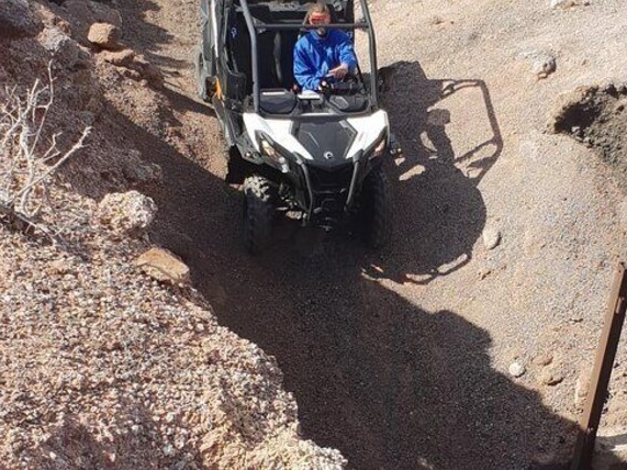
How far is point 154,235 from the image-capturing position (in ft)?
27.9

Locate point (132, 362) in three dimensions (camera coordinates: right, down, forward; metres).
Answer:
(-0.91, 0.64, 5.18)

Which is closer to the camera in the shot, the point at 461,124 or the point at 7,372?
the point at 7,372

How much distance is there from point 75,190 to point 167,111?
4943 mm

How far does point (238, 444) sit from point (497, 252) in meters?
5.10

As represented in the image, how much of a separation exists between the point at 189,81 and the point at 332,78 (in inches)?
150

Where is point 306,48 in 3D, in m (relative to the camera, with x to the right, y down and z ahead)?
(-0.06, -1.83, 10.11)

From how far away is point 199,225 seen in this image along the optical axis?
9.92m

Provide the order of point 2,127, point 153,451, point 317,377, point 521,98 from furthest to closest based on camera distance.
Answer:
1. point 521,98
2. point 317,377
3. point 2,127
4. point 153,451

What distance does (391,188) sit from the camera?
10340 mm

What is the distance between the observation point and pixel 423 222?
1004cm

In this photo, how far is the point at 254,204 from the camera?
9287 mm

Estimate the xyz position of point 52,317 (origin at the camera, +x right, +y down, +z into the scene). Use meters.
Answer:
(-1.33, 0.42, 5.29)

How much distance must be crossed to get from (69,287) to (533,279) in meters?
4.84

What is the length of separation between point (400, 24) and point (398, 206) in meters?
4.05

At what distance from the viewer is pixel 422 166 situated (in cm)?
1061

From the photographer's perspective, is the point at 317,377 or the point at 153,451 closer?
the point at 153,451

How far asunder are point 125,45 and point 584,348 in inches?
294

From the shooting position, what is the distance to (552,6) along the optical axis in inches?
478

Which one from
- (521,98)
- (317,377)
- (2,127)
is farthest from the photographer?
(521,98)

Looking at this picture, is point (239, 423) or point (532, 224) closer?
point (239, 423)

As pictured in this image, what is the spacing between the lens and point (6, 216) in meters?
5.89

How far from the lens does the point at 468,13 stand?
12.7 metres
